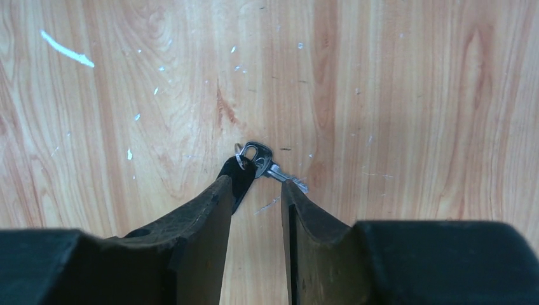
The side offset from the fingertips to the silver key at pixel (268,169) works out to 7 mm to the right.
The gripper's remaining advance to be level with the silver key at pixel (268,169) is 26 mm.
